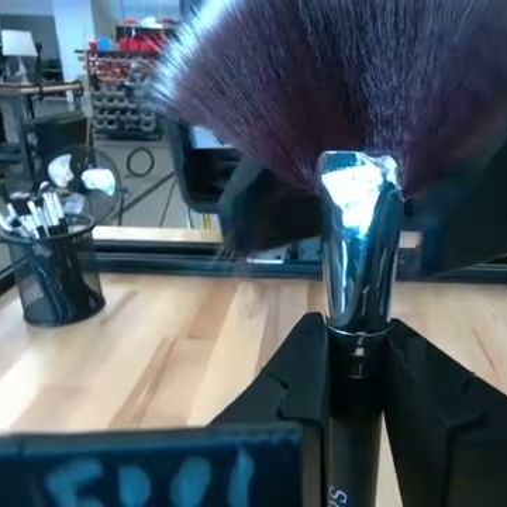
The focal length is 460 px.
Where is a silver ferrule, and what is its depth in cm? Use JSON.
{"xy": [362, 204], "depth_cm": 8.5}
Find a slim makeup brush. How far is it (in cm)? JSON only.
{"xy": [359, 90], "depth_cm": 8.7}
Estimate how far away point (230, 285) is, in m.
0.57
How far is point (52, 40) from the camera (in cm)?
406.7
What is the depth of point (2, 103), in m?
3.65
